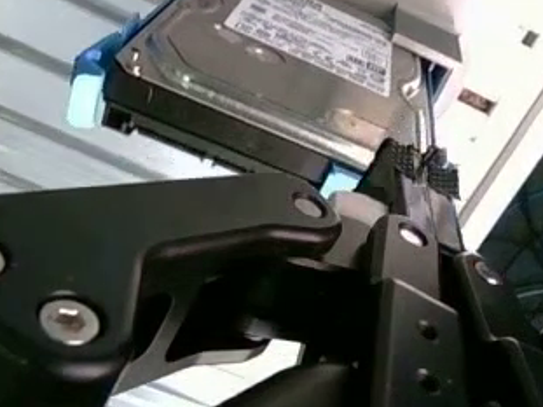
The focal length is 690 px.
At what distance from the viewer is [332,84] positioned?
0.763ft

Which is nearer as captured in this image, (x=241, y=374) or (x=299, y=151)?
(x=299, y=151)

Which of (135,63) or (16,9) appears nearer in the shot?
(135,63)

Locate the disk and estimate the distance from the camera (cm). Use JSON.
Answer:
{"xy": [278, 28], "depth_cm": 25.8}

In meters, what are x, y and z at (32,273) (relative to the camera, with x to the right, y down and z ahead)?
(-0.025, 0.008, 0.078)

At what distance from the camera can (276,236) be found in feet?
0.342

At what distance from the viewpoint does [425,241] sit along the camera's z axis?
12.5 cm

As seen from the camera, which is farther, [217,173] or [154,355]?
[217,173]

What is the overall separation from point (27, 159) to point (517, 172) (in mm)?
270

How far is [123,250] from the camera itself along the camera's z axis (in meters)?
0.087

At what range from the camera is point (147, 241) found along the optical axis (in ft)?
0.295

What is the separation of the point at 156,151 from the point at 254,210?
0.955 ft

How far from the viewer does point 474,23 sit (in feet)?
1.047

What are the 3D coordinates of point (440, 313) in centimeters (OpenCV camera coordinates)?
(2.4, 1.6, 9.7)

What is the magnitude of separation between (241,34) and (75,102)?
0.069 metres

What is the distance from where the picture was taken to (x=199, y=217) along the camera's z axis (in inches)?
3.91

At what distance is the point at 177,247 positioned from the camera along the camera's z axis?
92 mm

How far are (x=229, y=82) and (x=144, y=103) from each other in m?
0.025
